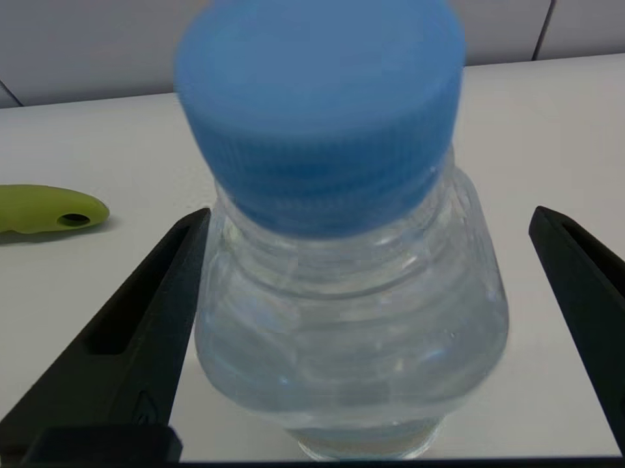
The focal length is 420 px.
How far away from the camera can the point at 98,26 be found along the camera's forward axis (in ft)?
0.980

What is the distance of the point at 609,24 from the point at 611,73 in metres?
0.035

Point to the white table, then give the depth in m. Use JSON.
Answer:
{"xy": [607, 163], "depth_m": 0.245}

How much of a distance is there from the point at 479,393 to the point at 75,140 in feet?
1.025

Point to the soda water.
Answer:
[340, 260]

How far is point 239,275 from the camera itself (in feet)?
0.727

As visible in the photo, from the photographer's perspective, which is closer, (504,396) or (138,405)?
(138,405)

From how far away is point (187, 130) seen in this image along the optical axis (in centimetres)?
30.7

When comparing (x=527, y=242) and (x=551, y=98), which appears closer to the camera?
(x=527, y=242)

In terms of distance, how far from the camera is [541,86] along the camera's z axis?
291 mm

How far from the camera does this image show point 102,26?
30.0 cm

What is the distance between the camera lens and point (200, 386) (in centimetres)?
20.1

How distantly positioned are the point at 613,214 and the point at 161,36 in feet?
1.033

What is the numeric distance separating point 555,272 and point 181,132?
10.52 inches

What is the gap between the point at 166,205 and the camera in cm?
26.8

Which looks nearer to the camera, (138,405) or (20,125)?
(138,405)

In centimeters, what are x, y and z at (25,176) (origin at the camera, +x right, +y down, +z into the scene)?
(-19.4, -3.9, 30.0)

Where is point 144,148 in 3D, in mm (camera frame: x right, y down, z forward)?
(-116, -59, 302)

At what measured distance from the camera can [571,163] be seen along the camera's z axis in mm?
248
